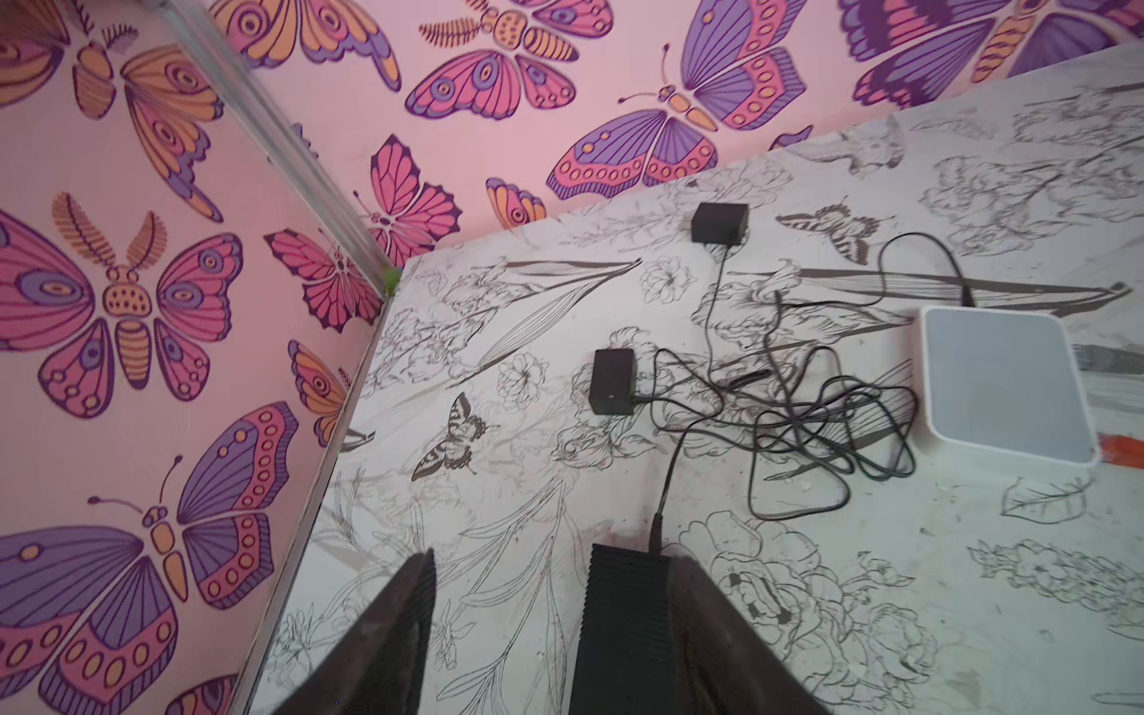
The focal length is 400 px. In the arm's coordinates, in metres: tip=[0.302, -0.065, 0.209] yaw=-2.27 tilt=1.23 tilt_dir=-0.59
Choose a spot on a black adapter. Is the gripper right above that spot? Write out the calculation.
Black adapter: pixel (624, 618)
Where the gripper would land: (644, 675)
Gap right in the image ≈ -0.006 m
Gap up in the image ≈ 0.025 m
Image right, in the arm's axes = (cos(yaw), sin(yaw)) = (cos(-2.27), sin(-2.27)) = (-0.644, -0.765)
Image up, in the arm's axes = (-sin(yaw), cos(yaw)) = (0.765, -0.644)
Move = gap right × image right + gap up × image up = -0.006 × (-0.644, -0.765) + 0.025 × (0.765, -0.644) = (0.023, -0.012) m
New position = tip + move = (0.302, -0.065) + (0.023, -0.012) = (0.325, -0.077) m
Length of the move = √(0.023² + (-0.012)²) = 0.026 m
Lined up (within 0.02 m)? 0.026 ≥ 0.02, so no
